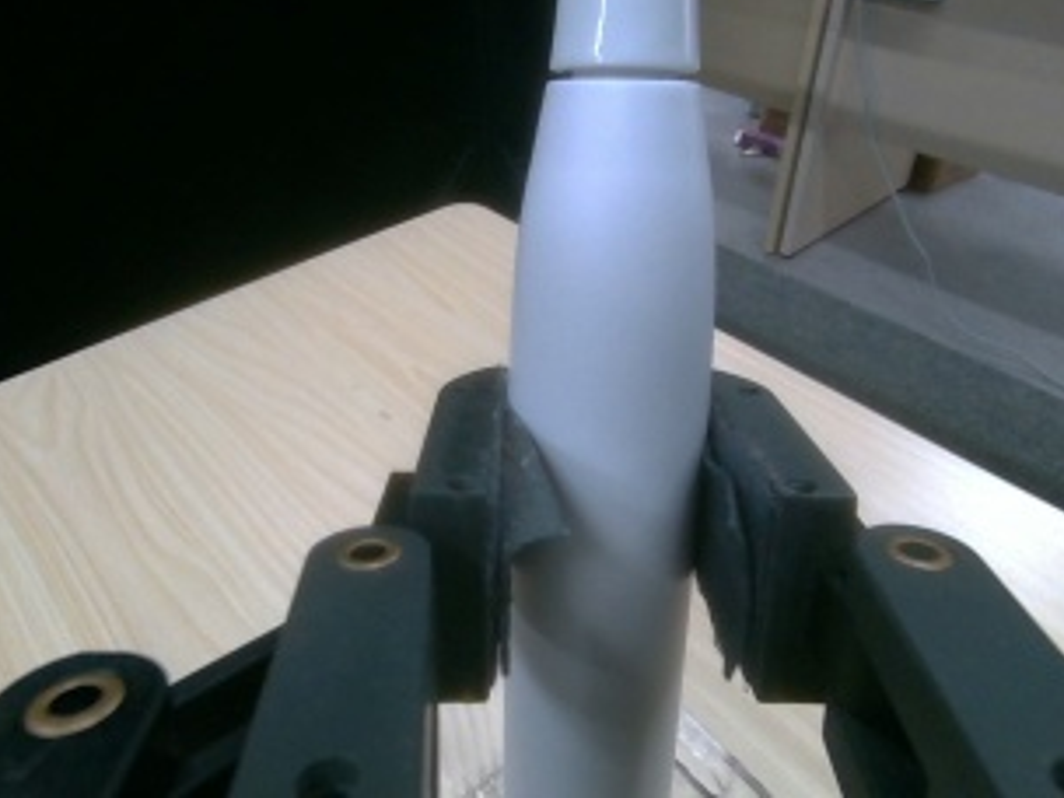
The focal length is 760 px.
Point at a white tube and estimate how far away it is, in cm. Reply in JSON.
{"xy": [614, 292], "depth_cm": 8.4}
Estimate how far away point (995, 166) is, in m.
1.509
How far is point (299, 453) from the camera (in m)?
0.417
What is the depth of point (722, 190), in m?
2.225
